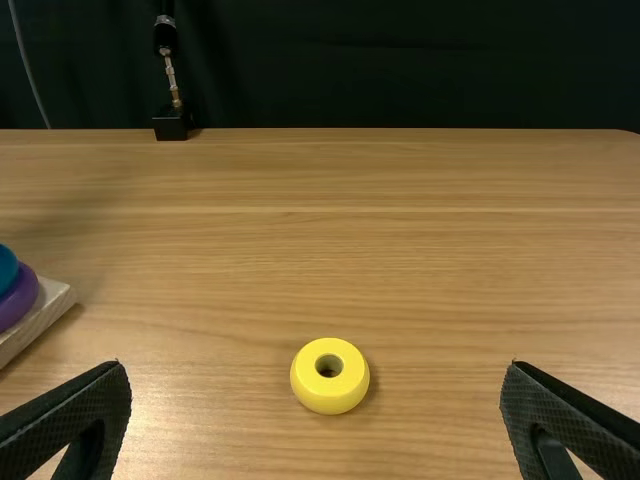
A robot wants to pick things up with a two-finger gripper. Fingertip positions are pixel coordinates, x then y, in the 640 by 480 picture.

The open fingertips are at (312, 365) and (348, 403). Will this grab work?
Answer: No

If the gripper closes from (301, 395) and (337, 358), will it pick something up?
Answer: No

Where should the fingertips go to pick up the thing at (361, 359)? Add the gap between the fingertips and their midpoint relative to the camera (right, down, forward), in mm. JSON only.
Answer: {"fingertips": [[274, 381], [385, 385]], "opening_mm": 71, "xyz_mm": [10, 91, 247]}

